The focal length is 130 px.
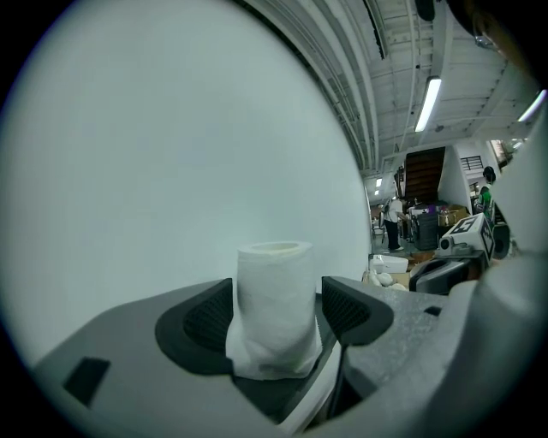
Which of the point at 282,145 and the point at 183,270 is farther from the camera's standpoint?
the point at 282,145

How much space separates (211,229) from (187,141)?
93mm

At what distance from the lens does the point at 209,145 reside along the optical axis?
123 mm

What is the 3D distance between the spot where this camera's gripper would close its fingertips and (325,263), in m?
0.28

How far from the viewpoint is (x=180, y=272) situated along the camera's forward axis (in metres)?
0.09

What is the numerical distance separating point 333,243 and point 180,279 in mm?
421

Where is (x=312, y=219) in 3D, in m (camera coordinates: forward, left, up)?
(0.293, -0.086, -0.004)

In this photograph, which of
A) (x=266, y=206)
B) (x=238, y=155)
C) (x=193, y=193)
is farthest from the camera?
(x=266, y=206)

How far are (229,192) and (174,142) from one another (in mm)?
76

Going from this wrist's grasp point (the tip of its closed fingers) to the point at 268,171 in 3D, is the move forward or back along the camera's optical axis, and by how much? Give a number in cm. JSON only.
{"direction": "forward", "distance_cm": 8.4}

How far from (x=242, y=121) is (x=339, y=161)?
777mm

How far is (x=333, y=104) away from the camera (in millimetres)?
1244

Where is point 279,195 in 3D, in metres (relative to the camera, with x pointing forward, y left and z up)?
(0.208, -0.008, 0.036)

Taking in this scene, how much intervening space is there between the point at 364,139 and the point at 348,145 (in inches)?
26.42

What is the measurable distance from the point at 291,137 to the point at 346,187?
0.66 meters

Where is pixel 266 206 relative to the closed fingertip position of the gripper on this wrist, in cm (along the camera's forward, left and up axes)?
(7.1, 2.0, 6.9)

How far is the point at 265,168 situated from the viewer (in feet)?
0.62

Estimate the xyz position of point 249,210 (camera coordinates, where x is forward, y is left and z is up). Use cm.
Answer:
(15.7, 3.1, 0.9)

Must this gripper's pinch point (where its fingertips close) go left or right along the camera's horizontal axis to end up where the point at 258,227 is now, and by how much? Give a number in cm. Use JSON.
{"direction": "left", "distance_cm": 3.0}

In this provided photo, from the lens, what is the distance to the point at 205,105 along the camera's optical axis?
4.65 inches

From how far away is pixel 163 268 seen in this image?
0.262 ft

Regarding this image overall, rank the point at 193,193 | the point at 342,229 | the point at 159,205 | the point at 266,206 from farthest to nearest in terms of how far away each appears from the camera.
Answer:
1. the point at 342,229
2. the point at 266,206
3. the point at 193,193
4. the point at 159,205

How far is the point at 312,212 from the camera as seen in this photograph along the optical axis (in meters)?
0.30

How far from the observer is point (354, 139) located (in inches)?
67.49

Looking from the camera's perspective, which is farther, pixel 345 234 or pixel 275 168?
pixel 345 234

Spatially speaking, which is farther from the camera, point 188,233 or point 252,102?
point 252,102

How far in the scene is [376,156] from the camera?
2297 mm
